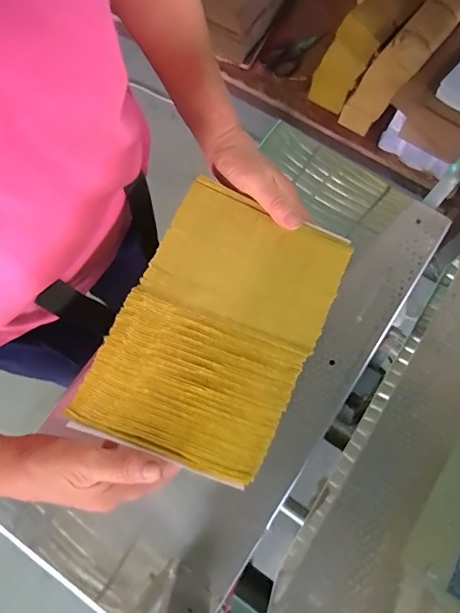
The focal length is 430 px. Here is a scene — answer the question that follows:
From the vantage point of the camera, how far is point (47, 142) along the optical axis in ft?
0.716

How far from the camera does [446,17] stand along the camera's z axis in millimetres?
843

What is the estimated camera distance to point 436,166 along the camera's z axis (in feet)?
3.083

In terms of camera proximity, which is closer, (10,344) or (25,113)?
(25,113)

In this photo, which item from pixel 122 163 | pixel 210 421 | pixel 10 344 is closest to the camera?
pixel 122 163

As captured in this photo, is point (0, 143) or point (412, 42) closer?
point (0, 143)

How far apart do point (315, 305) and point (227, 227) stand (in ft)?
0.348

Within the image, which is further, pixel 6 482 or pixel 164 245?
pixel 164 245

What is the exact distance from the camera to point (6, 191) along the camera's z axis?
0.706 ft

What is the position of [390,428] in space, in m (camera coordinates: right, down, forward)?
(0.408, 0.309, 1.102)

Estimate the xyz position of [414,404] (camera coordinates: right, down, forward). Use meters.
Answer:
(0.471, 0.250, 1.108)

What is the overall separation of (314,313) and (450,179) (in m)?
0.317

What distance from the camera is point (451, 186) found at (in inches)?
21.67

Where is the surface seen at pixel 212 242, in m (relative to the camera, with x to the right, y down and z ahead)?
(-0.016, -0.058, 0.388)

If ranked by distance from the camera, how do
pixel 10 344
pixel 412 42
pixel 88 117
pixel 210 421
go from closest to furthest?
1. pixel 88 117
2. pixel 210 421
3. pixel 10 344
4. pixel 412 42

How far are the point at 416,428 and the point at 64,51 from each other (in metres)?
1.108

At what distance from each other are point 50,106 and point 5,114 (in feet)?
0.088

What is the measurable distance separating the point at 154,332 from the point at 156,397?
2.12 inches

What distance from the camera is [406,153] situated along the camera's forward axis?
0.964 m

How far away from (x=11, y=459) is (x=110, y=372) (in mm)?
93

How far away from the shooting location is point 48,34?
0.632ft

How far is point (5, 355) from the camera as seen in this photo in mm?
538

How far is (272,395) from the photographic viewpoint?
1.173 feet
